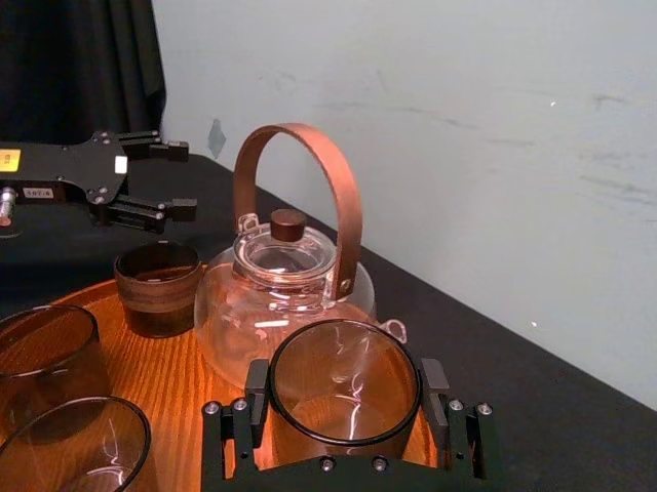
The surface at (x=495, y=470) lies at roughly 13.6 centimetres from the camera.
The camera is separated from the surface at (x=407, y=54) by 42.8 centimetres.
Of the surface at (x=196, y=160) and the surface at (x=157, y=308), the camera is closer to the surface at (x=157, y=308).
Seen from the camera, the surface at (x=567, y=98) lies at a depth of 32.7 centimetres.
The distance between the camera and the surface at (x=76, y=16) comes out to 82.2 centimetres.
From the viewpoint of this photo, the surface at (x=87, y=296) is 37.2 centimetres away.
